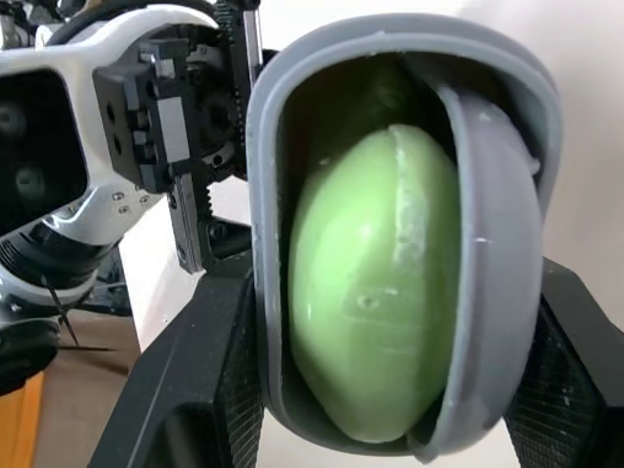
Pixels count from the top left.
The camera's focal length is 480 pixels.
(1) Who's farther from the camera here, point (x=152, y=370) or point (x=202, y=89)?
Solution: point (x=202, y=89)
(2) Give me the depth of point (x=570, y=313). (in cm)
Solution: approx. 6 centimeters
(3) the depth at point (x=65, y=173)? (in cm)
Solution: approx. 13 centimeters
